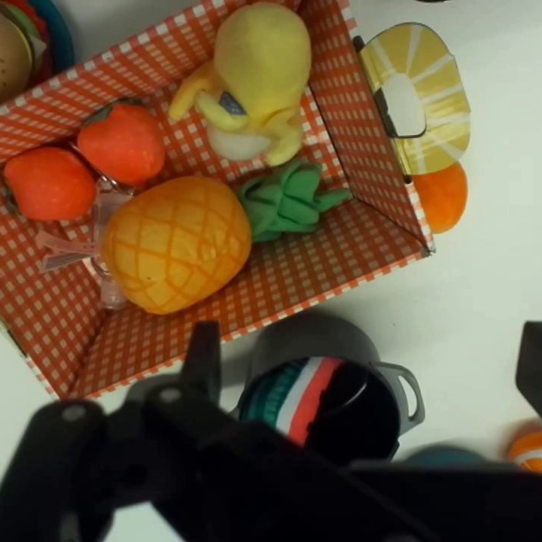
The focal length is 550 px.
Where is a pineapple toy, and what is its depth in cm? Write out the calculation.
Location: (181, 242)
Edges: (112, 278), (242, 208)
Size in the image = sqrt((242 - 112)^2 + (278 - 208)^2) = 148 px
Actual size ≈ 9.3 cm
Depth = focal length * actual size / size in the image = 550 * 9.3 / 148 = 34.6 cm
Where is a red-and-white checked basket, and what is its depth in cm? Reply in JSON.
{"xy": [347, 251], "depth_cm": 35.1}
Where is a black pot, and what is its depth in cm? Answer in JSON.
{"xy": [312, 336], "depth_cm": 39.5}
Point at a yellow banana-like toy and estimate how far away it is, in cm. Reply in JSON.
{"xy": [263, 68], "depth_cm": 27.4}
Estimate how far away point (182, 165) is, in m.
0.397
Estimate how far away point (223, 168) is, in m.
0.396
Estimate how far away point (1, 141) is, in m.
0.326
